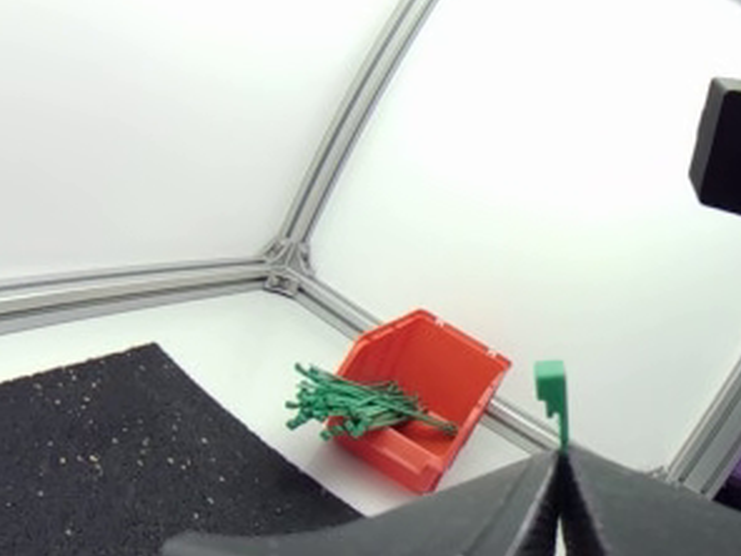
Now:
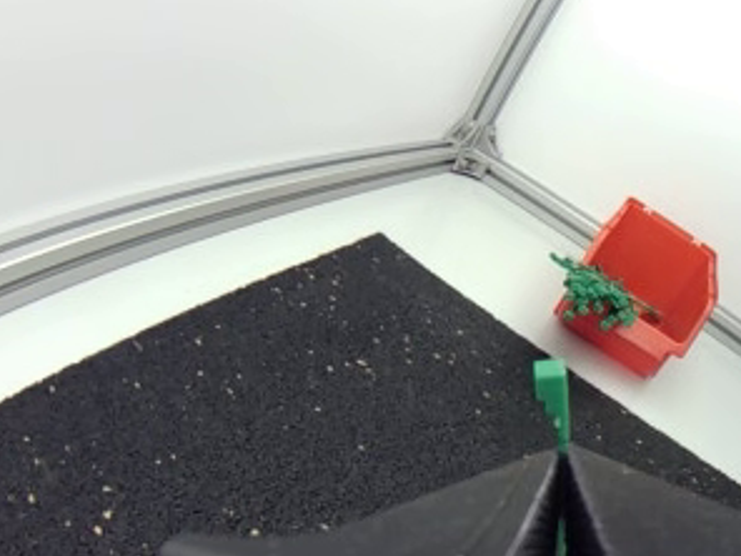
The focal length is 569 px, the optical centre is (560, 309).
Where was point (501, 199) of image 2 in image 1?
[311, 316]
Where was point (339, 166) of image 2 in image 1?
[132, 278]
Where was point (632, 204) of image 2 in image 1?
[420, 315]
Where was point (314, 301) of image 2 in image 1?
[68, 400]
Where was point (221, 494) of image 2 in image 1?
out of view
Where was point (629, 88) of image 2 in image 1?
[432, 199]
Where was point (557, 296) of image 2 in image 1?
hidden
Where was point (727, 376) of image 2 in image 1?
hidden
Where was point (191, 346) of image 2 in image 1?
out of view
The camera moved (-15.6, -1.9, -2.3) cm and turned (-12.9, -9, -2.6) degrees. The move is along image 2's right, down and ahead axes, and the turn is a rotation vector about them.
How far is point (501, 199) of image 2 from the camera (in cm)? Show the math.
Same point in image 1: (311, 316)
Lens distortion: too large to triangulate
Estimated depth ≈ 87.5 cm
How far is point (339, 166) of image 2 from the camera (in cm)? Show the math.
Same point in image 1: (132, 278)
Lens distortion: too large to triangulate
Estimated depth ≈ 59.3 cm
